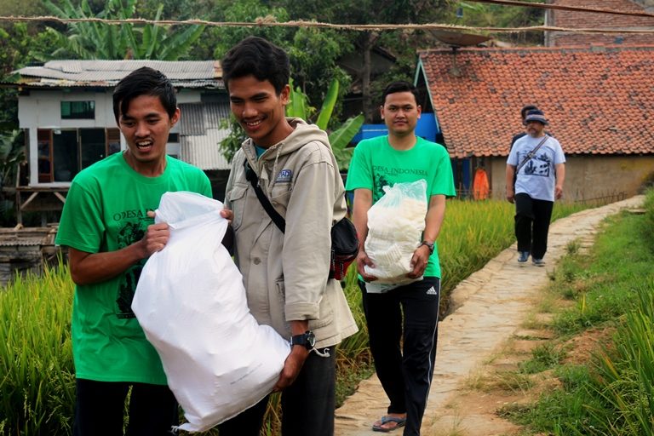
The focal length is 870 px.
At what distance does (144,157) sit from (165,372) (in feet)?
2.09

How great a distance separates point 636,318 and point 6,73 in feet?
78.2

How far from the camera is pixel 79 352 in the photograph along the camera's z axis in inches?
101

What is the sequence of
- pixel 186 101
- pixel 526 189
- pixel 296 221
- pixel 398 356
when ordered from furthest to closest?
pixel 186 101 > pixel 526 189 > pixel 398 356 > pixel 296 221

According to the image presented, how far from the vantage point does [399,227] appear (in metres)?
3.73

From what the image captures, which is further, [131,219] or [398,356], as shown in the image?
[398,356]

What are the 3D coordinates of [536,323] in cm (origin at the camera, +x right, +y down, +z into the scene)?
(144, 72, 597)

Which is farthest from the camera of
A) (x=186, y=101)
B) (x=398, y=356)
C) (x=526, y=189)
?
(x=186, y=101)

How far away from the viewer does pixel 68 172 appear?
67.7ft

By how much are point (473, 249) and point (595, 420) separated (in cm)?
551

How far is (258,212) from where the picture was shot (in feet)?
8.41

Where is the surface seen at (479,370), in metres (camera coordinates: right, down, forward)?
(0.85, 0.86, 4.89)

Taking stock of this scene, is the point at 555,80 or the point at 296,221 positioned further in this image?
the point at 555,80

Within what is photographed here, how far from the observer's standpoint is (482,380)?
4.68 m

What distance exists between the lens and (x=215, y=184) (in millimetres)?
20594

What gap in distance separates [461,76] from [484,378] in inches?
716

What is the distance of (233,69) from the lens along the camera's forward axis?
8.16 ft

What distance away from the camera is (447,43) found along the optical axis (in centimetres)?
2156

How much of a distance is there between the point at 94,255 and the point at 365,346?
335 cm

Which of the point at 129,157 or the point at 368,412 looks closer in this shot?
the point at 129,157

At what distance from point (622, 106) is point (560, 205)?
25.4 feet

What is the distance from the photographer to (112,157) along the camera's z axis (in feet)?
8.70

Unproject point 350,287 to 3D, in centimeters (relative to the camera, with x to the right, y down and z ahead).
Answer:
(17, 50, 626)
